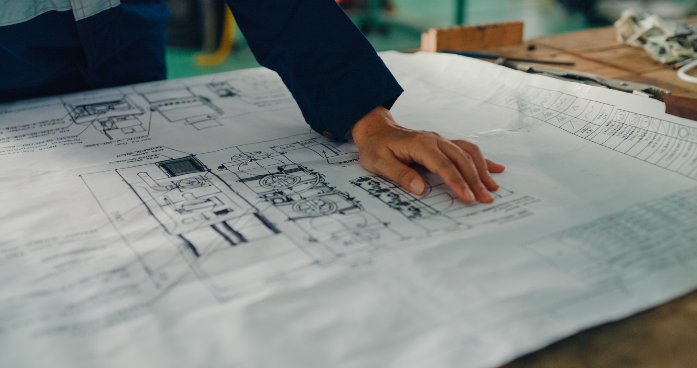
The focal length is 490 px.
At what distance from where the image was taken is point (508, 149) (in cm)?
61

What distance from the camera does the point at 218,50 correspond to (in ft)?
8.48

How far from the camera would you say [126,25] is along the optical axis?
0.79 m

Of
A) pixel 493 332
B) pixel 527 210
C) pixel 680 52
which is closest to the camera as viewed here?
pixel 493 332

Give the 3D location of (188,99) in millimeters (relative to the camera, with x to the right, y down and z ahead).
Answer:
(-263, -139, 813)

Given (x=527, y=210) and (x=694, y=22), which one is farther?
(x=694, y=22)

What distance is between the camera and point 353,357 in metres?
0.31

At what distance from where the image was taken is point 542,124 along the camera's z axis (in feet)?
2.17

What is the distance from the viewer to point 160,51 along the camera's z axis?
2.97ft

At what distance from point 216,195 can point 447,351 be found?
298 millimetres

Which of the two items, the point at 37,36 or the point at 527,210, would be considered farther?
the point at 37,36

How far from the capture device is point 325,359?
1.02 ft

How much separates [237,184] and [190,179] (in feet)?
0.19

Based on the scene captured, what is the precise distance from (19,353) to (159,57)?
0.69m

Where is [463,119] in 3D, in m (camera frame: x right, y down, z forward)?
(0.16, -0.09, 0.70)

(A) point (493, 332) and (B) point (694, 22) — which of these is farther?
(B) point (694, 22)

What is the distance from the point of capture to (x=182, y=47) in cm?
266

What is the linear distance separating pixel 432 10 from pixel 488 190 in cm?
291

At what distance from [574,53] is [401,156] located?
59 centimetres

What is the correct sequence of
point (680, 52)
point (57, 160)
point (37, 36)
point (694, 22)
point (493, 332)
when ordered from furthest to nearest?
point (694, 22) > point (680, 52) > point (37, 36) > point (57, 160) > point (493, 332)

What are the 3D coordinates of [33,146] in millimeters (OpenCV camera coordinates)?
(-406, -49, 637)

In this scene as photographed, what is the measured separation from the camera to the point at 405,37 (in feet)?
9.30

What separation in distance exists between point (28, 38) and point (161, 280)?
1.79 ft
